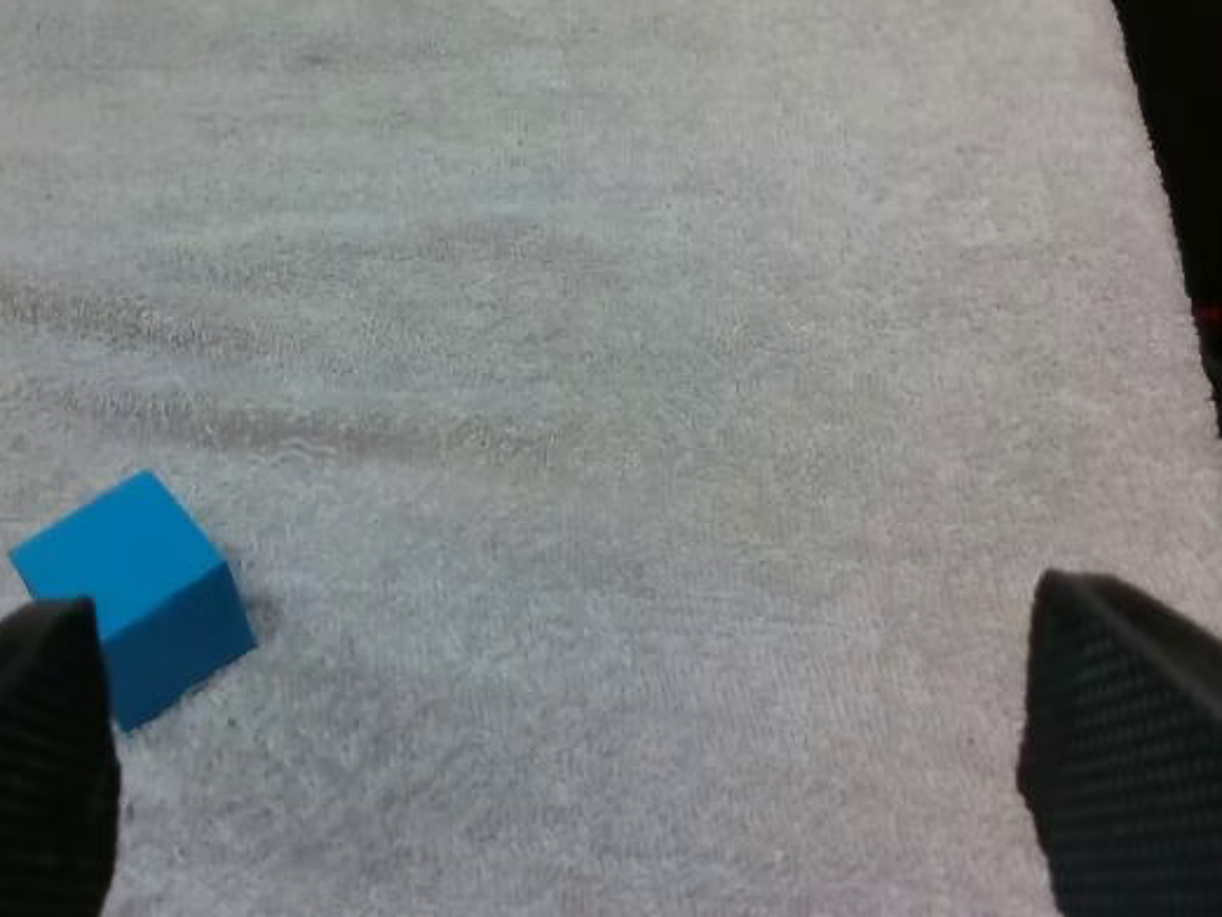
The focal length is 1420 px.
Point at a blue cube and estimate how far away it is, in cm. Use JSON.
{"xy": [130, 552], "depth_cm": 33.1}
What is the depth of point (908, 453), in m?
0.38
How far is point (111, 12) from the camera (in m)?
0.53
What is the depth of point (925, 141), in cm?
45.7
